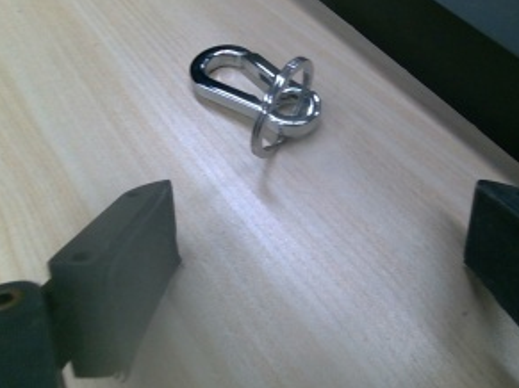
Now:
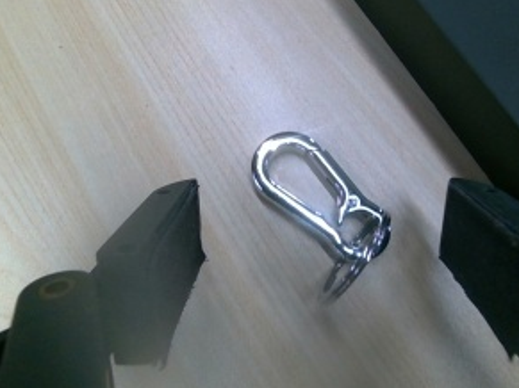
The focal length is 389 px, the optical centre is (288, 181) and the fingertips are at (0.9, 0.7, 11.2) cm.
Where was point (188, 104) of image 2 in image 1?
[133, 40]
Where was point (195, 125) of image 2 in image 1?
[140, 55]
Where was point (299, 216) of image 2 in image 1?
[234, 107]
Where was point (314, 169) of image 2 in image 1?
[248, 75]
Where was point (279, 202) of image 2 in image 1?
[214, 98]
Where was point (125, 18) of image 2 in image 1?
out of view
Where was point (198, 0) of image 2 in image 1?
out of view
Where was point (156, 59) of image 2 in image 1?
[108, 15]
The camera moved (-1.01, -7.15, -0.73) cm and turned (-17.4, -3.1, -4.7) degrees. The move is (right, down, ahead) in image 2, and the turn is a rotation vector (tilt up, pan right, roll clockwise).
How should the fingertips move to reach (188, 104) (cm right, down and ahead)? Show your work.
Same point in image 1: (133, 40)
Lens distortion: small
With the camera's turn undone = (133, 40) rotated by (17.4, 3.1, 4.7) degrees = (150, -125)
Parallax in y = -125 - 104 = -229 px
Pixels from centre = -125 - 181 = -306 px
Depth = (focal length · move down - pixels from centre · move ahead) / parallax = (389 · (-7.15) - (-306) · (-0.73)) / (-229) = (-2781.35 - 223.38) / (-229) = -3004.73 / (-229) = 13.1 cm
Right of the camera = (x - centre x) · depth / focal length = (188 - 288) · 13.1 / 389 = -3.4 cm
Down from the camera = (y - centre y) · depth / focal length = (104 - 181) · 13.1 / 389 = -2.6 cm
Offset = (right, down, depth) - fingertips = (-3.4, -2.6, 13.1) - (0.9, 0.7, 11.2) = (-4.3, -3.3, 1.9) cm
Would closing now pinch that exact spot? no
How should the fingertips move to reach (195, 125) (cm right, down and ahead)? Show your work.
Same point in image 1: (140, 55)
Lens distortion: small
With the camera's turn undone = (140, 55) rotated by (17.4, 3.1, 4.7) degrees = (159, -104)
Parallax in y = -104 - 125 = -229 px
Pixels from centre = -104 - 181 = -285 px
Depth = (focal length · move down - pixels from centre · move ahead) / parallax = (389 · (-7.15) - (-285) · (-0.73)) / (-229) = (-2781.35 - 208.05) / (-229) = -2989.4 / (-229) = 13.1 cm
Right of the camera = (x - centre x) · depth / focal length = (195 - 288) · 13.1 / 389 = -3.1 cm
Down from the camera = (y - centre y) · depth / focal length = (125 - 181) · 13.1 / 389 = -1.9 cm
Offset = (right, down, depth) - fingertips = (-3.1, -1.9, 13.1) - (0.9, 0.7, 11.2) = (-4.0, -2.6, 1.9) cm
Would closing now pinch that exact spot? no
